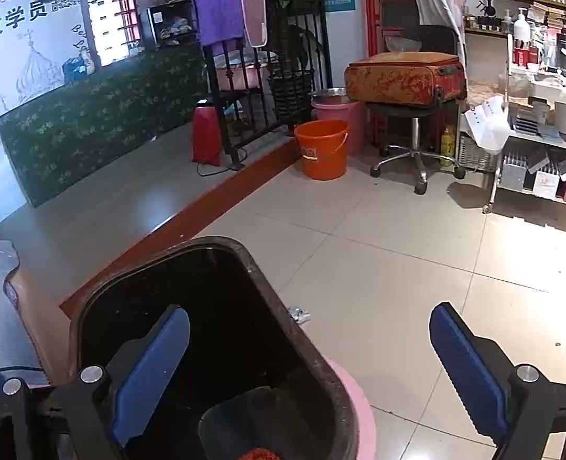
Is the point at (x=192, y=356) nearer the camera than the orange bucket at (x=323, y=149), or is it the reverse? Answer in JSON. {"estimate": "point at (x=192, y=356)"}
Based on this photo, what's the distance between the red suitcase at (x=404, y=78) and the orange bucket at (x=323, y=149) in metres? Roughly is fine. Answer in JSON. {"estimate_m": 0.5}
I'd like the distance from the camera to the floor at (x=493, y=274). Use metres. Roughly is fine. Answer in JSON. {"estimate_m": 0.9}
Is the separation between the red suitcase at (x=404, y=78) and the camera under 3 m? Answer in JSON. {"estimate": true}
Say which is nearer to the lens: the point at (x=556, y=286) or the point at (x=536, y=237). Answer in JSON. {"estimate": "point at (x=556, y=286)"}
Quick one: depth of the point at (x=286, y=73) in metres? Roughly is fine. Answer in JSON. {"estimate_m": 1.8}
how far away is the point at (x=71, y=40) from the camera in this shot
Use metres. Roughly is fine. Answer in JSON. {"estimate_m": 2.0}
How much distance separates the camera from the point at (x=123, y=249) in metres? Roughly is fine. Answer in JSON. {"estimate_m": 1.2}
